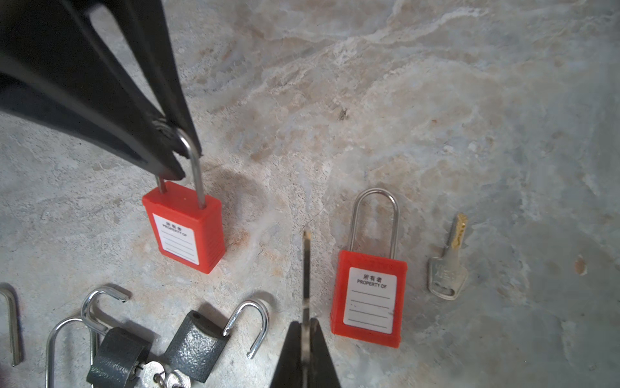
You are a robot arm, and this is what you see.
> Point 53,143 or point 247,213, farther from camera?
point 53,143
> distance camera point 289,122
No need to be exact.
168 mm
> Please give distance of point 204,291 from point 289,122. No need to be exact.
132 mm
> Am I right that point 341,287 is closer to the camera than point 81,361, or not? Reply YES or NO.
YES
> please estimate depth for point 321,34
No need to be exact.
176 mm
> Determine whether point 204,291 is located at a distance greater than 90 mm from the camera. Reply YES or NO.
YES
